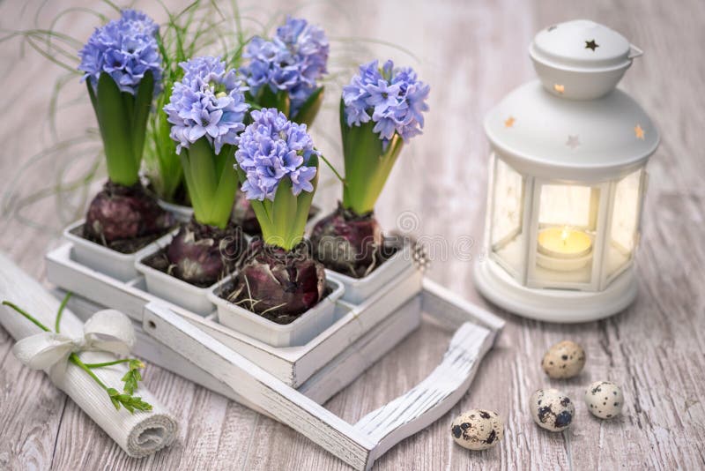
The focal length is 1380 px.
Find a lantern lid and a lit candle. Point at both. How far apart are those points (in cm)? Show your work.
Lantern lid: at (571, 133), depth ≈ 94.7 cm
Lit candle: at (563, 249), depth ≈ 100.1 cm
Offset across the image ≈ 8.0 cm
Depth offset = 100.1 − 94.7 = 5.4 cm
Total distance = √(offset across the image² + depth offset²) = √(8.0² + 5.4²) = 9.7 cm
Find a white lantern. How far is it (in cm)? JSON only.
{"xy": [567, 182], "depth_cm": 95.4}
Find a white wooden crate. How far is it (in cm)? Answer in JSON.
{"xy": [239, 341], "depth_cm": 90.9}
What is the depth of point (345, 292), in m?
0.94
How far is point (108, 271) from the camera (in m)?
0.98
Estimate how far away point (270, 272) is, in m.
0.89
